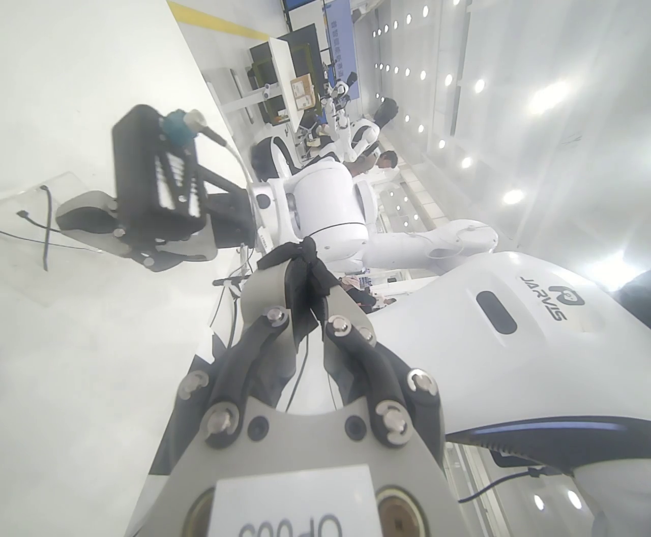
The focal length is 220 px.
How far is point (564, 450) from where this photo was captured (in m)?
0.260

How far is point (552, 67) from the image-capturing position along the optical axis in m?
2.869

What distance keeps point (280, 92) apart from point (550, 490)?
6.017 m

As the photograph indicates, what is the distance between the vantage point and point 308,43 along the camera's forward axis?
236.1cm

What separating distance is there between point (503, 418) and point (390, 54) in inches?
297.08

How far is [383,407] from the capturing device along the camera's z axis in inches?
2.49

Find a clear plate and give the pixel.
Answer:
(31, 275)

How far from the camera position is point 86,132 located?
28.6 cm

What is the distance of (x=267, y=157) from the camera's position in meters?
2.117

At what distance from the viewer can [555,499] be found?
10.404 ft

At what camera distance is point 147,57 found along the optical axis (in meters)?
0.407

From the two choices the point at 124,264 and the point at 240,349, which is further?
the point at 124,264

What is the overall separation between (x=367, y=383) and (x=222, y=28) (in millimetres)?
3142

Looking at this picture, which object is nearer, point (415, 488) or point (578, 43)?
point (415, 488)

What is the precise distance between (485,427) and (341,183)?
0.361 meters

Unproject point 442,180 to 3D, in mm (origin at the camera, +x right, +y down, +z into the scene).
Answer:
(3051, -2019, 5335)

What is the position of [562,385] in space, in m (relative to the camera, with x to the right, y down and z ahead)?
(0.276, 0.132, 0.251)

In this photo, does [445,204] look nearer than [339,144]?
No
